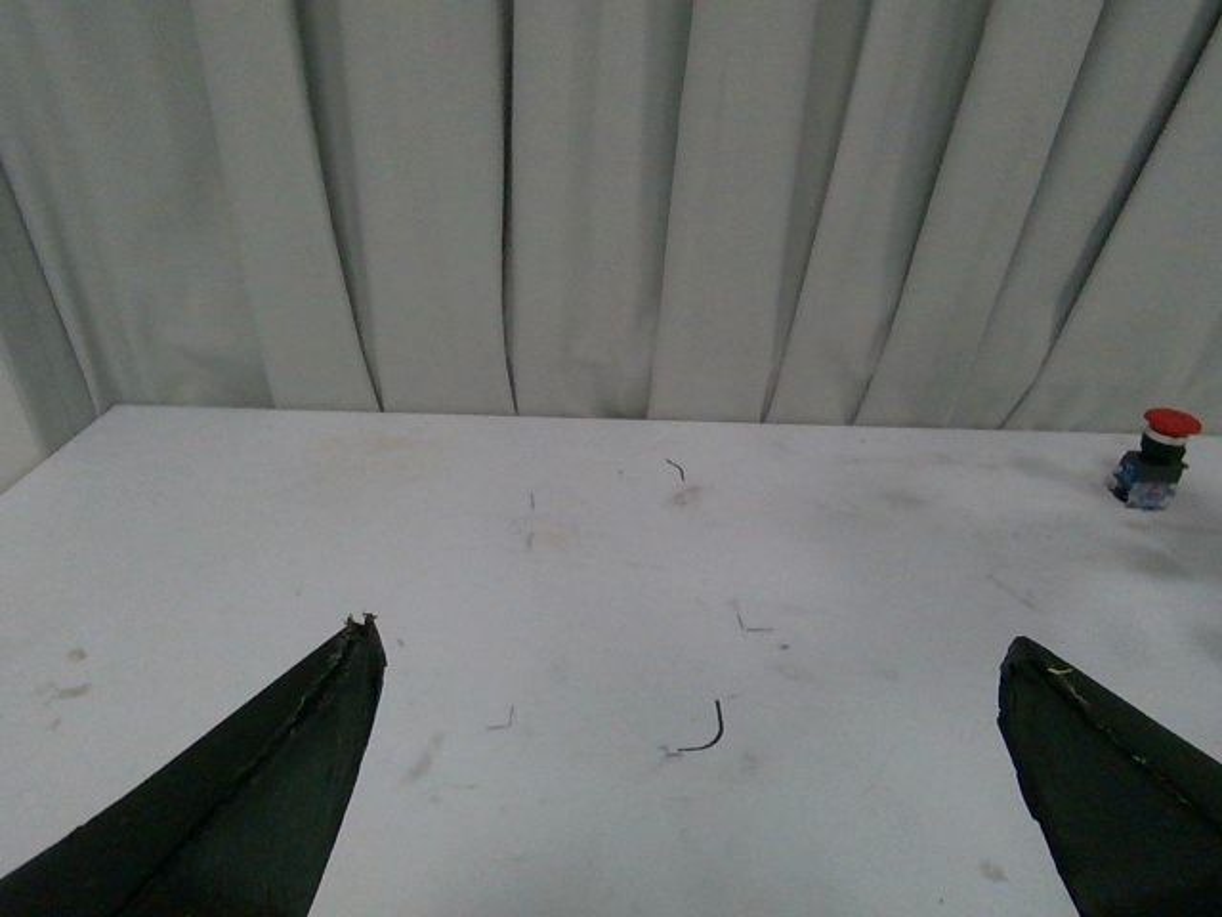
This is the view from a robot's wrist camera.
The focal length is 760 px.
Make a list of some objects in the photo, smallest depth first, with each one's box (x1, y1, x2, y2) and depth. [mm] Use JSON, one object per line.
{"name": "red emergency stop button", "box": [1144, 407, 1203, 439], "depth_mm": 579}
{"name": "grey curtain", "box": [0, 0, 1222, 480], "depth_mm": 590}

